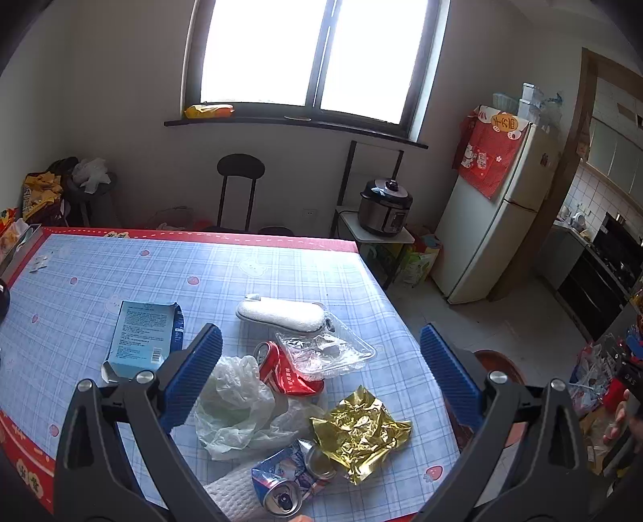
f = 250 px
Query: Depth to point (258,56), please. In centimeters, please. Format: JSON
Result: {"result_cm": 98.8}
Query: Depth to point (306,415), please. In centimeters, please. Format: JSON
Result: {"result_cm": 27.6}
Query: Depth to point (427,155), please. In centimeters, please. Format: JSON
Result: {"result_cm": 148.6}
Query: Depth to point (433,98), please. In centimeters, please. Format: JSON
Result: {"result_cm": 122.9}
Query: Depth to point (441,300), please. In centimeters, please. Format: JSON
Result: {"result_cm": 166.3}
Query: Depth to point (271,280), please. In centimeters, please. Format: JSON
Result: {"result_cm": 52.5}
